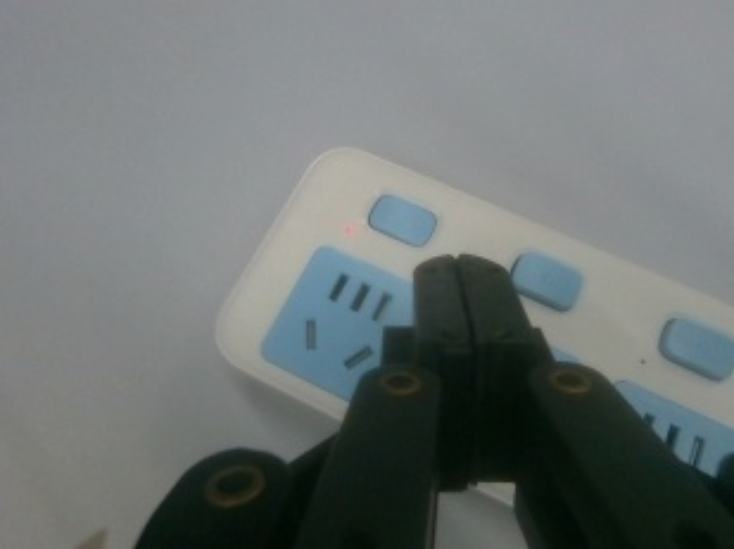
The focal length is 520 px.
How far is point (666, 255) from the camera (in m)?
0.175
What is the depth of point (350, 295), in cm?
13.8
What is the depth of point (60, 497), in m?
0.147
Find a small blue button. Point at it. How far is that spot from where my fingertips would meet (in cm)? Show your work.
Where the fingertips would meet: at (450, 293), depth: about 11.2 cm
Small blue button: at (397, 219), depth: about 14.5 cm
Forward = object depth - fingertip depth = 14.5 - 11.2 = 3.3 cm
Right of the fingertips: about -1.2 cm
Down from the fingertips: about -1.9 cm
Total distance = sqrt(forward^2 + right^2 + down^2) = sqrt(3.3^2 + (-1.2)^2 + (-1.9)^2) = 4.0 cm
